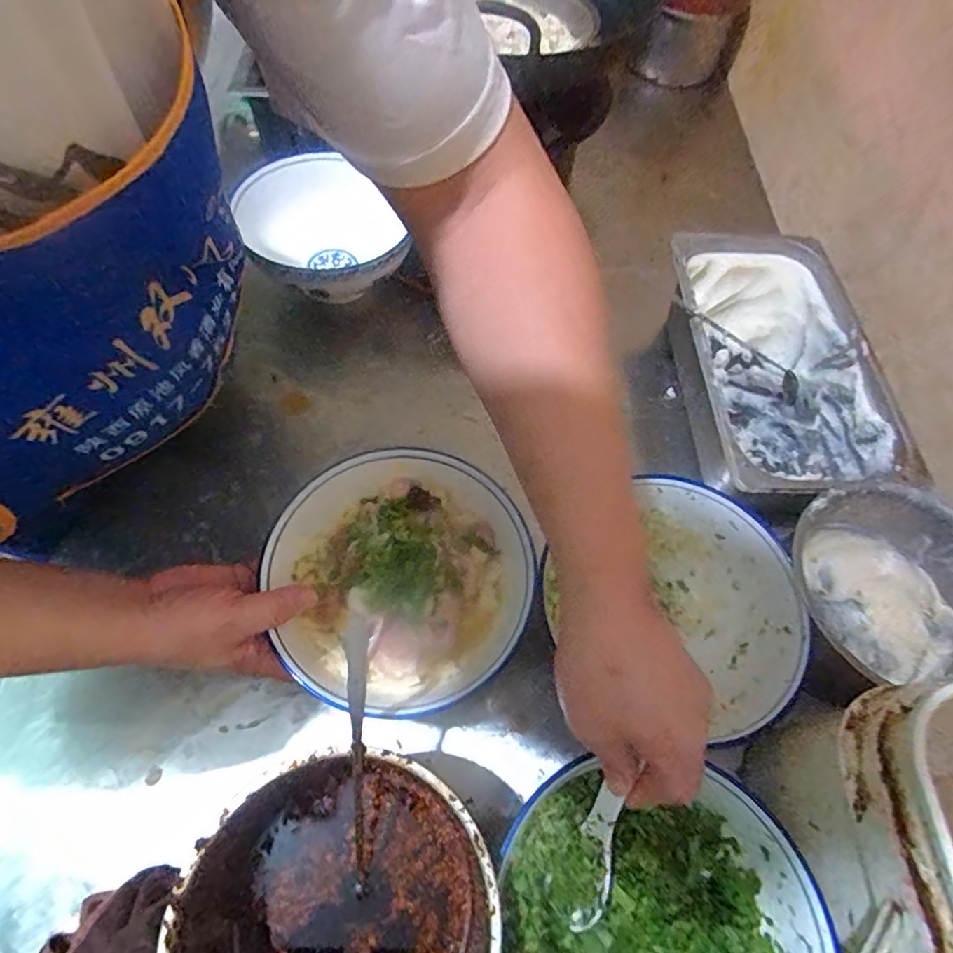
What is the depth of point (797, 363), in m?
0.518
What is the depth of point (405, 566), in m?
0.397
